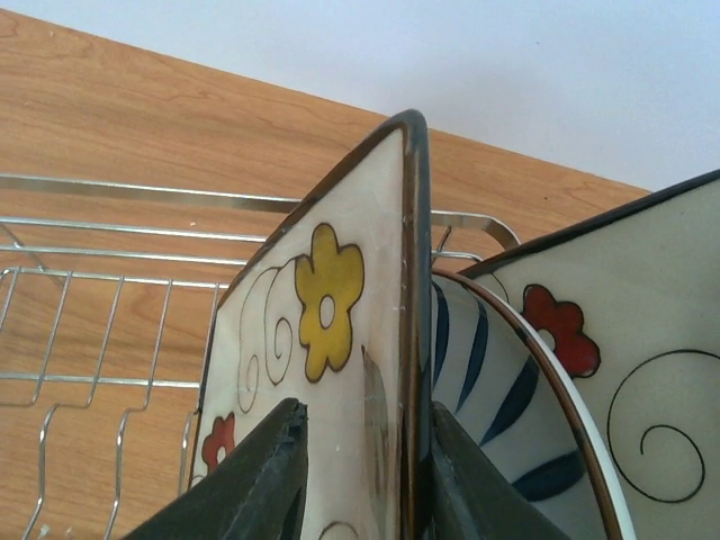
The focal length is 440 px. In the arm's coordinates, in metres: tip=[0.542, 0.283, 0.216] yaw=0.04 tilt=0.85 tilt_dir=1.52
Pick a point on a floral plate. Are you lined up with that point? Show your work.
Floral plate: pixel (619, 289)
Spot straight below the gripper: (366, 417)
Offset right in the image ≈ 0.080 m
Offset up in the image ≈ 0.038 m
Image right, in the arm's axes = (cos(yaw), sin(yaw)) = (cos(0.04), sin(0.04)) = (0.999, 0.040)
Image up, in the arm's axes = (-sin(yaw), cos(yaw)) = (-0.040, 0.999)
Move = offset right × image right + offset up × image up = 0.080 × (0.999, 0.040) + 0.038 × (-0.040, 0.999) = (0.078, 0.041) m
Target = tip + move = (0.542, 0.283) + (0.078, 0.041) = (0.620, 0.324) m
Distance to move = √(0.078² + 0.041²) = 0.088 m
Lined up (within 0.02 m)? 0.088 ≥ 0.02, so no
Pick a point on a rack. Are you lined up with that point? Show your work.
Rack: pixel (79, 280)
Spot straight below the gripper: (366, 417)
Offset right in the image ≈ -0.176 m
Offset up in the image ≈ 0.093 m
Image right, in the arm's axes = (cos(yaw), sin(yaw)) = (cos(0.04), sin(0.04)) = (0.999, 0.040)
Image up, in the arm's axes = (-sin(yaw), cos(yaw)) = (-0.040, 0.999)
Move = offset right × image right + offset up × image up = -0.176 × (0.999, 0.040) + 0.093 × (-0.040, 0.999) = (-0.180, 0.086) m
Target = tip + move = (0.542, 0.283) + (-0.180, 0.086) = (0.362, 0.369) m
Distance to move = √((-0.180)² + 0.086²) = 0.199 m
Lined up (within 0.02 m)? 0.199 ≥ 0.02, so no
